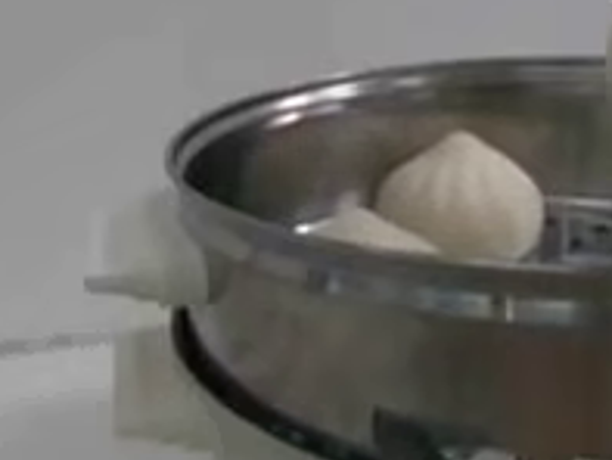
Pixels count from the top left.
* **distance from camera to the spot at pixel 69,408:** 65 cm
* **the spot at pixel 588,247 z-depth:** 51 cm
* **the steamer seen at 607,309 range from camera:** 28 cm
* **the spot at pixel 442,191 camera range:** 47 cm
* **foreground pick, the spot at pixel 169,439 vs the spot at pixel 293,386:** the spot at pixel 293,386
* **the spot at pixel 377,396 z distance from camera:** 31 cm
